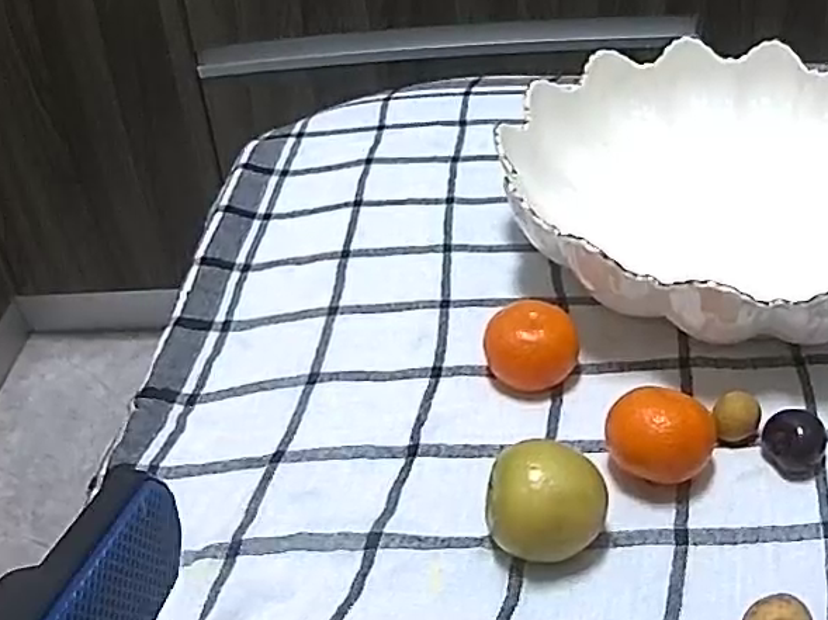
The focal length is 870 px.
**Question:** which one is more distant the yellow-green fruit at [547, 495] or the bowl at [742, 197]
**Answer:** the bowl

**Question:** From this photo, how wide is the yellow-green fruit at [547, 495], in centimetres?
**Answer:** 4.4 centimeters

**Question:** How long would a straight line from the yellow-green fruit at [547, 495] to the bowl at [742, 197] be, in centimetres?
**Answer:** 29.0 centimeters

